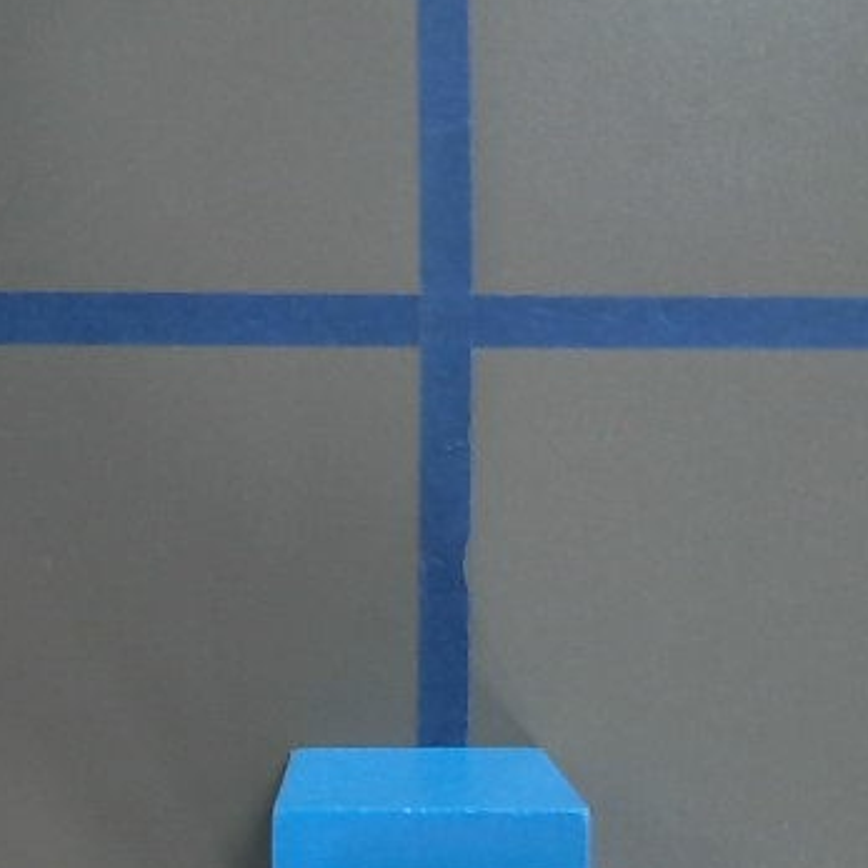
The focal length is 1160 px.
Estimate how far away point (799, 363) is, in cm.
22.5
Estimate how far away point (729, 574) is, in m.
0.225
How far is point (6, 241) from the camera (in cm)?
22.1
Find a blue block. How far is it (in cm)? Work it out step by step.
Pixel: (363, 814)
Opposite edges: (273, 841), (589, 841)
Size in pixels = 589 - 273 = 316 px
Physical size ≈ 4.8 cm
Depth = focal length · physical size / size in pixels = 1160 · 4.8 / 316 = 17.6 cm
